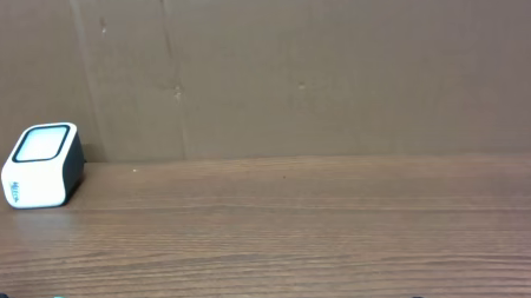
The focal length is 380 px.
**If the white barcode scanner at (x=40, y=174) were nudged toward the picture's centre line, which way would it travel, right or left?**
right

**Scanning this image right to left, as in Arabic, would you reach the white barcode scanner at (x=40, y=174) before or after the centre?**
after

